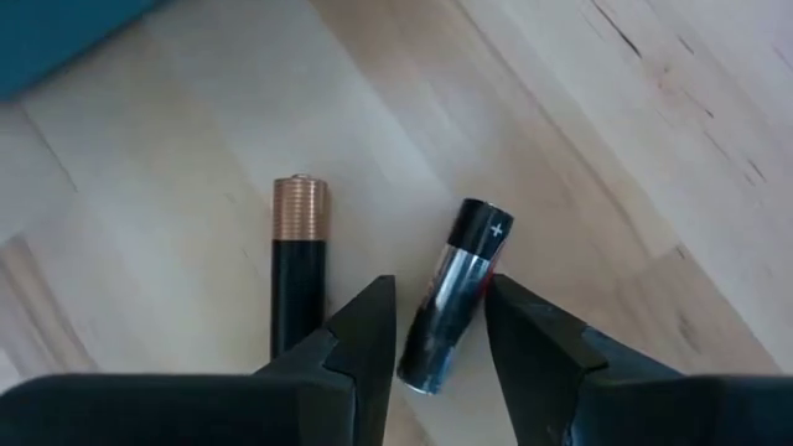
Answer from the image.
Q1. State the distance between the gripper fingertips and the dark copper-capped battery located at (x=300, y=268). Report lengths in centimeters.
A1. About 3.7 cm.

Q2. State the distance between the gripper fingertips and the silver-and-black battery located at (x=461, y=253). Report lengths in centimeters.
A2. About 1.5 cm.

